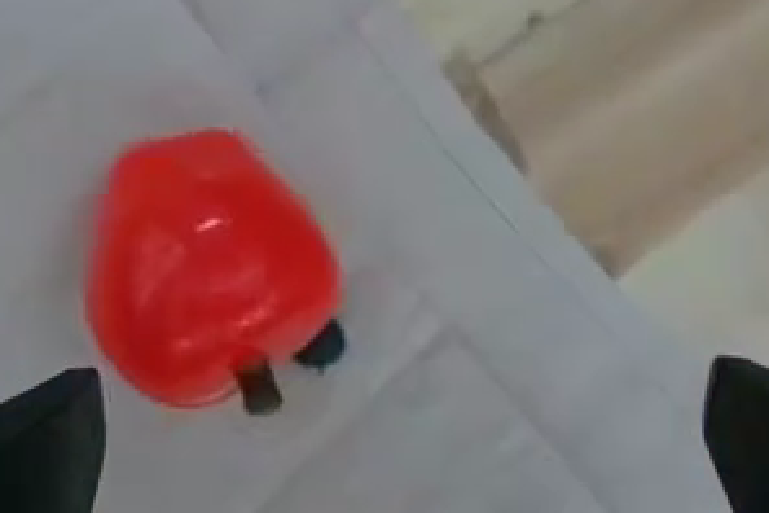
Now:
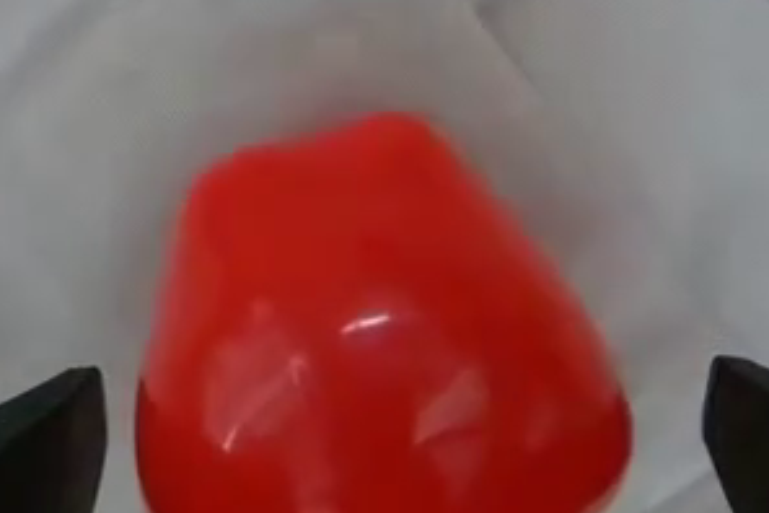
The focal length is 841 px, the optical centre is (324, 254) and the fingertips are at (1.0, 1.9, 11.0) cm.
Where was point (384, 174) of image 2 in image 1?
[213, 155]
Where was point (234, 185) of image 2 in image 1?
[138, 160]
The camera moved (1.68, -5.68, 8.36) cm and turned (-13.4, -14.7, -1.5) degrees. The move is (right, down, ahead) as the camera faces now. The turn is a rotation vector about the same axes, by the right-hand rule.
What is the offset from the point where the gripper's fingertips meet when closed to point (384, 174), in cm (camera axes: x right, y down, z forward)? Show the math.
Same point in image 1: (213, 155)
Lens distortion: small
Corrected for the turn = (213, 155) rotated by (13.4, 14.7, 1.5) degrees = (436, -55)
Parallax in y = -55 − 174 = -229 px
Pixels from centre = -55 − 254 = -309 px
Depth = (focal length × move down − pixels from centre × move ahead) / parallax = (841 × (-5.68) − (-309) × 8.36) / (-229) = (-4776.88 − (-2583.24)) / (-229) = -2193.64 / (-229) = 9.6 cm
Right of the camera = (x − centre x) × depth / focal length = (384 − 324) × 9.6 / 841 = 0.7 cm
Down from the camera = (y − centre y) × depth / focal length = (174 − 254) × 9.6 / 841 = -0.9 cm
Offset = (right, down, depth) − fingertips = (0.7, -0.9, 9.6) − (1.0, 1.9, 11.0) = (-0.3, -2.8, -1.4) cm
Would closing now pinch that exact spot? no
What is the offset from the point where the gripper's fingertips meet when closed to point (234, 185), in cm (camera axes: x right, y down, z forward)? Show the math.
Same point in image 1: (138, 160)
Lens distortion: small
Corrected for the turn = (138, 160) rotated by (13.4, 14.7, 1.5) degrees = (359, -47)
Parallax in y = -47 − 185 = -232 px
Pixels from centre = -47 − 254 = -301 px
Depth = (focal length × move down − pixels from centre × move ahead) / parallax = (841 × (-5.68) − (-301) × 8.36) / (-232) = (-4776.88 − (-2516.36)) / (-232) = -2260.52 / (-232) = 9.7 cm
Right of the camera = (x − centre x) × depth / focal length = (234 − 324) × 9.7 / 841 = -1.0 cm
Down from the camera = (y − centre y) × depth / focal length = (185 − 254) × 9.7 / 841 = -0.8 cm
Offset = (right, down, depth) − fingertips = (-1.0, -0.8, 9.7) − (1.0, 1.9, 11.0) = (-2.0, -2.7, -1.3) cm
Would closing now pinch that exact spot? no
